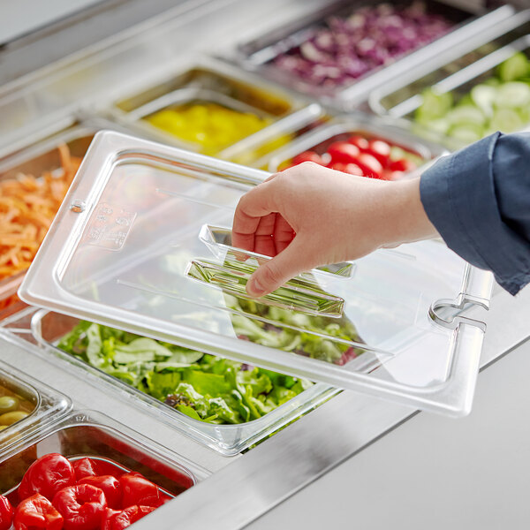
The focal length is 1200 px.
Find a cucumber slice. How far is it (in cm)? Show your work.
Position in the image: (465, 116)
Edge pixels: (445, 115), (485, 117)
Span in pixels = sqrt((485 - 445)^2 + (117 - 115)^2) = 40 px
True span ≈ 4.3 cm
Depth = focal length * true span / span in pixels = 1200 * 4.3 / 40 = 129.0 cm
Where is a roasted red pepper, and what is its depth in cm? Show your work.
Position in the image: (47, 476)
Edge pixels: (18, 491), (71, 464)
Span in pixels = sqrt((71 - 18)^2 + (491 - 464)^2) = 59 px
True span ≈ 3.8 cm
Depth = focal length * true span / span in pixels = 1200 * 3.8 / 59 = 77.3 cm
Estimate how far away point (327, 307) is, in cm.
78.4
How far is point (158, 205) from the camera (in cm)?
82.5
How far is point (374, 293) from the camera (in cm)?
79.3
